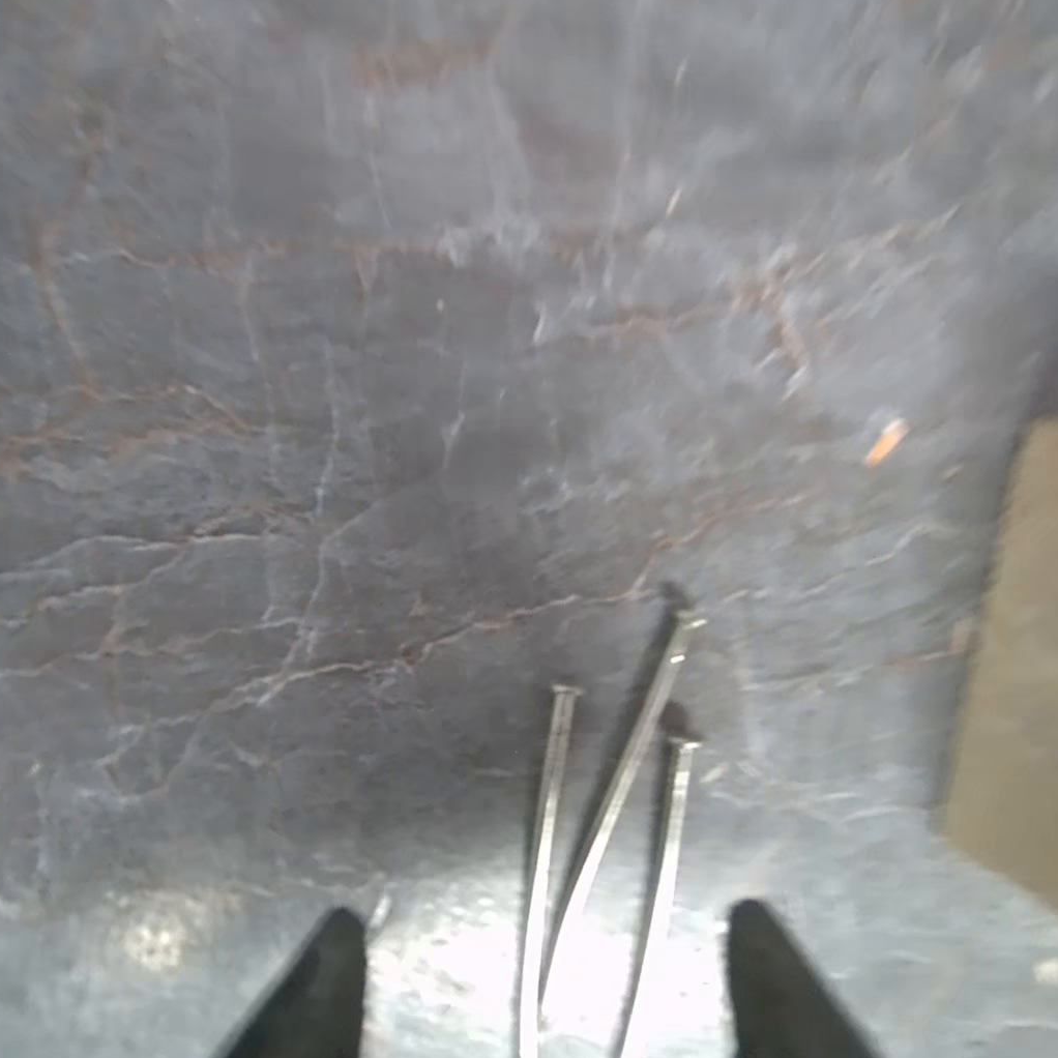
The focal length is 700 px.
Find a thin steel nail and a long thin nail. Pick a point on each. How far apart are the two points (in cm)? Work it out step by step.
Thin steel nail: at (564, 694), depth ≈ 12.0 cm
Long thin nail: at (688, 620), depth ≈ 12.4 cm
Gap in the image plane ≈ 2.5 cm
Depth gap = 12.4 - 12.0 = 0.4 cm
Distance = sqrt(gap in the image plane^2 + depth gap^2) = sqrt(2.5^2 + 0.4^2) = 2.5 cm
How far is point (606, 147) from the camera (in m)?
0.12
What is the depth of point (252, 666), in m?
0.11
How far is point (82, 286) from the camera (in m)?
0.10
